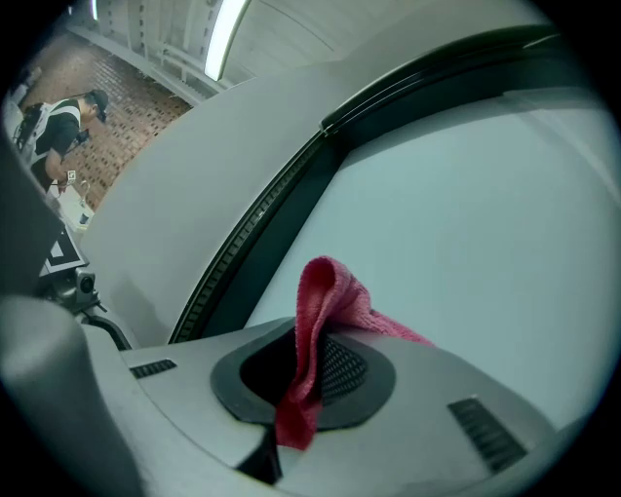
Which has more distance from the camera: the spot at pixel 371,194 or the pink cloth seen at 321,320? The spot at pixel 371,194, by depth.
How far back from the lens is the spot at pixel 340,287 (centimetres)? Somewhere near 8.5 centimetres.
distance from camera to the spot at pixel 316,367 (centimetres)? Looks like 8.7 centimetres.
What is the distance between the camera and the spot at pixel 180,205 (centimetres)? I'd say 22.7 centimetres.
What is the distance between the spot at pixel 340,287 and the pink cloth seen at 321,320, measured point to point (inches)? Best guess: 0.9 inches.
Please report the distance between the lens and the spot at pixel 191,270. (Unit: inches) 9.4 inches from the camera.
